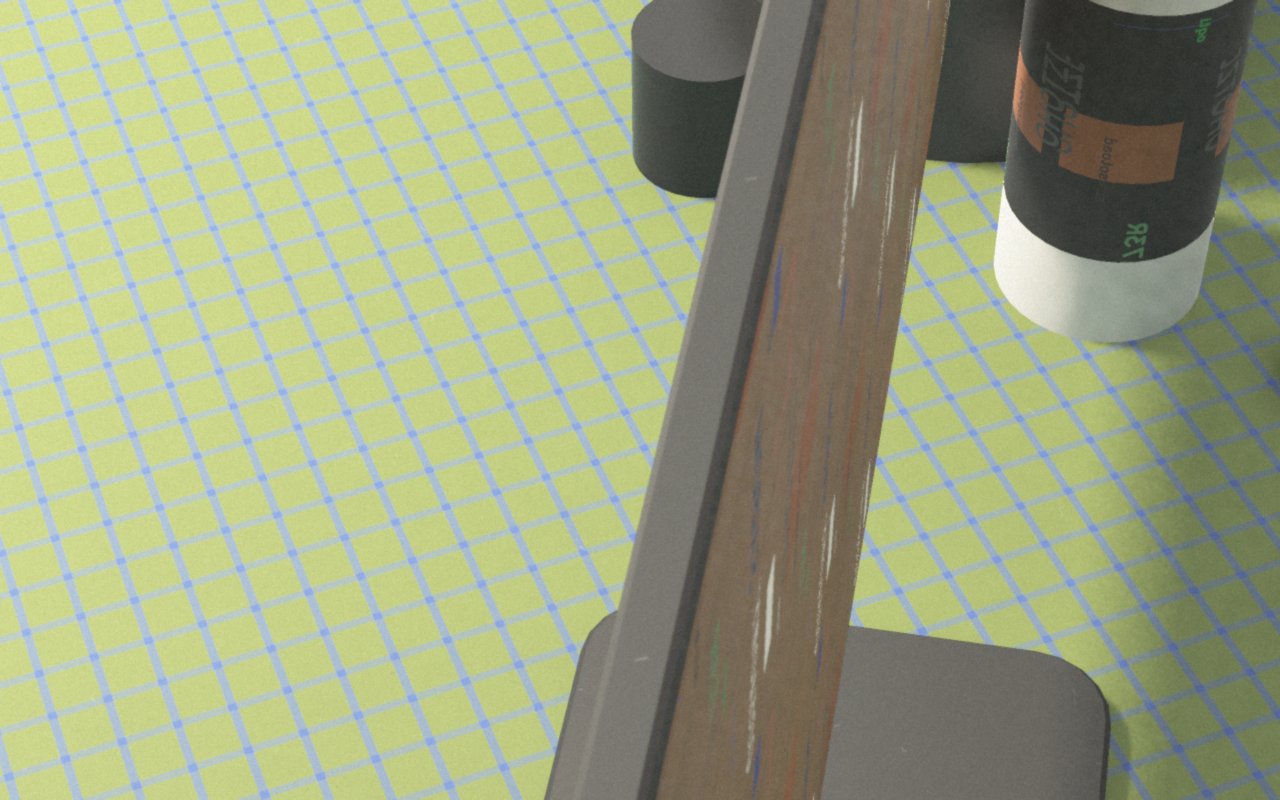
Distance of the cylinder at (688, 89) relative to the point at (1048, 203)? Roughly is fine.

~141 mm

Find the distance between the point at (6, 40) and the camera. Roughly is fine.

It's about 1109 mm away.

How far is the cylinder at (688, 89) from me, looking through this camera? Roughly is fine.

Approximately 1004 mm.

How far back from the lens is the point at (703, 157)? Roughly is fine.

Approximately 1027 mm.

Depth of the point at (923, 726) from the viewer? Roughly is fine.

Somewhere near 861 mm.

